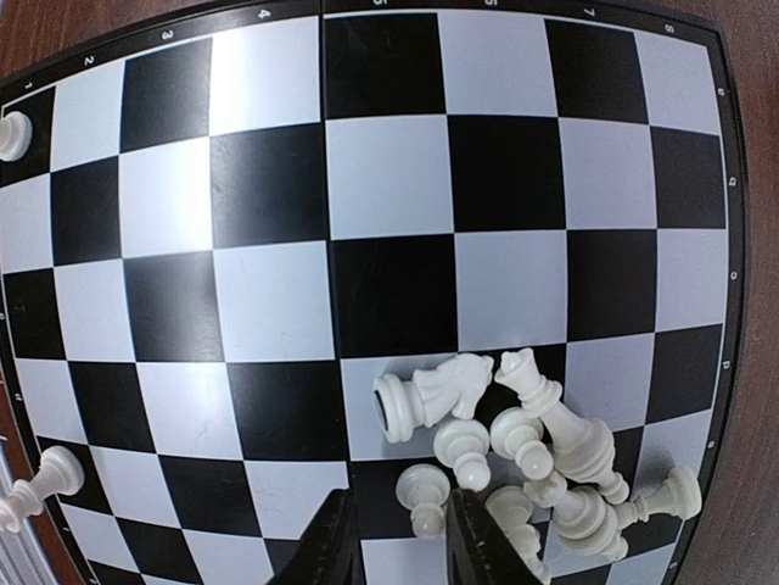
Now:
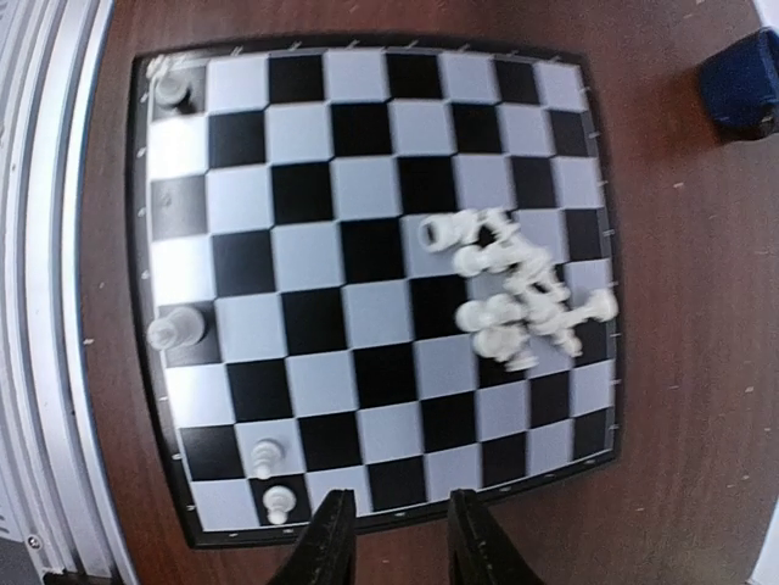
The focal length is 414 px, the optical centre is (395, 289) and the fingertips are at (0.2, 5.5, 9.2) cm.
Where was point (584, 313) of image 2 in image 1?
[644, 510]
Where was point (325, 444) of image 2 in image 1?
out of view
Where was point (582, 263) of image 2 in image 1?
[665, 423]
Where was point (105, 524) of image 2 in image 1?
out of view
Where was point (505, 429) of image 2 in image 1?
out of view
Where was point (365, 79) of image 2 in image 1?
[283, 80]
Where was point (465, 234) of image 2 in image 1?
[452, 408]
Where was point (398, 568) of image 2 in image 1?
out of view
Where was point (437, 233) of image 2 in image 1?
[388, 417]
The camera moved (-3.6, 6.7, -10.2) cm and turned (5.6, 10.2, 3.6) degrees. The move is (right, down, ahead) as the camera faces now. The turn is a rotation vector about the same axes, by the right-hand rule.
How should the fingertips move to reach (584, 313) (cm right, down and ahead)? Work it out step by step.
Same point in image 1: (644, 510)
Lens distortion: too large to triangulate
Depth ≈ 21.8 cm
Right of the camera ≈ 10.7 cm
Down from the camera ≈ 1.4 cm
From the fingertips = (right, down, depth) − fingertips = (10.7, 1.4, 21.8) − (0.2, 5.5, 9.2) = (10.5, -4.1, 12.6) cm
Is that point where the fingertips would close? no
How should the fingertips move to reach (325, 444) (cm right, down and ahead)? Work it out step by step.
Same point in image 1: out of view, so can't triangulate
Depth ≈ 19.9 cm
Right of the camera ≈ -3.6 cm
Down from the camera ≈ 7.9 cm
From the fingertips = (right, down, depth) − fingertips = (-3.6, 7.9, 19.9) − (0.2, 5.5, 9.2) = (-3.8, 2.4, 10.7) cm
Is that point where the fingertips would close? no
